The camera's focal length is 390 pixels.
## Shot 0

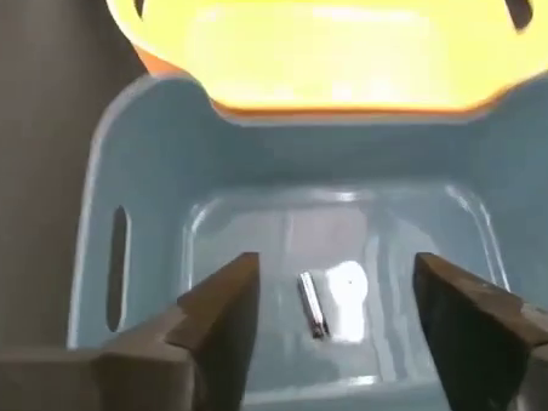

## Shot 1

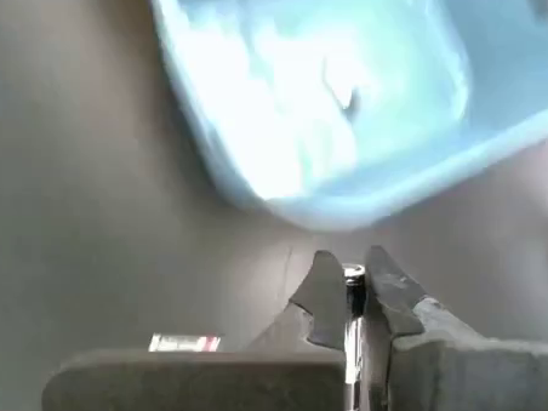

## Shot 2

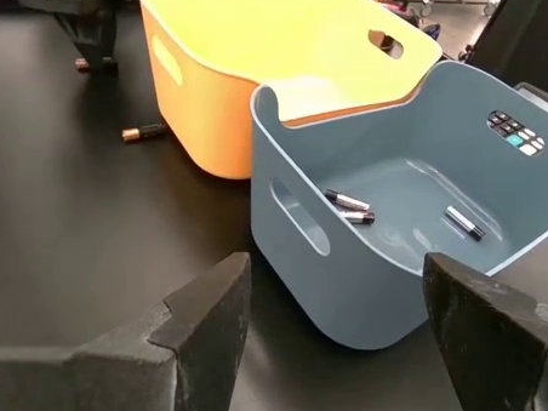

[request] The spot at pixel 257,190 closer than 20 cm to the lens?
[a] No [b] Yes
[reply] [a]
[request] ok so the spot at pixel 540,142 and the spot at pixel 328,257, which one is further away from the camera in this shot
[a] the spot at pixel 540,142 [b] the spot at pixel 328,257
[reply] [a]
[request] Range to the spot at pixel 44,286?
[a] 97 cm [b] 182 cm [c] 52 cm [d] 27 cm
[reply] [d]
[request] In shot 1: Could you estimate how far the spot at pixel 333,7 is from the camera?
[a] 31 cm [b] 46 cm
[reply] [a]
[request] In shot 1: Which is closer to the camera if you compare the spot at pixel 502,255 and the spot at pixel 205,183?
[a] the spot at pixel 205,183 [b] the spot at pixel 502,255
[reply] [a]
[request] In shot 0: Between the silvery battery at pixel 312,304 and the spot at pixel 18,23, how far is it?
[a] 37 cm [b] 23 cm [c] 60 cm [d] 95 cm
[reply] [a]
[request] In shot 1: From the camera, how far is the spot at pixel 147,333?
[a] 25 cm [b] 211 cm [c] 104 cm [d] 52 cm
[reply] [a]
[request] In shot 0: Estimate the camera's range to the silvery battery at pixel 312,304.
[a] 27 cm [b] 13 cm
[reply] [a]
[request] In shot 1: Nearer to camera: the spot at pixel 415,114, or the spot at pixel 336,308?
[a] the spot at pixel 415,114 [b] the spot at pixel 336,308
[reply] [b]
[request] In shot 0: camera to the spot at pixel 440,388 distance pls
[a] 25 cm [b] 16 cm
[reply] [a]
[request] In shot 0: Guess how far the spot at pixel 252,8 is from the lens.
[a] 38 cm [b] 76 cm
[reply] [a]
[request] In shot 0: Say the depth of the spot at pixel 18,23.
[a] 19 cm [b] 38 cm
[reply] [b]
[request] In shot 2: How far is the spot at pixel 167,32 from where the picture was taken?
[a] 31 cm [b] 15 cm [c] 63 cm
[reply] [a]
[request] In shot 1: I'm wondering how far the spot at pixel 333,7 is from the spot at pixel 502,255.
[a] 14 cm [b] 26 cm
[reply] [b]
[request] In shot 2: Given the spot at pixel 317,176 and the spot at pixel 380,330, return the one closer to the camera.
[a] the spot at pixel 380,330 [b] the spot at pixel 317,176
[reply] [a]
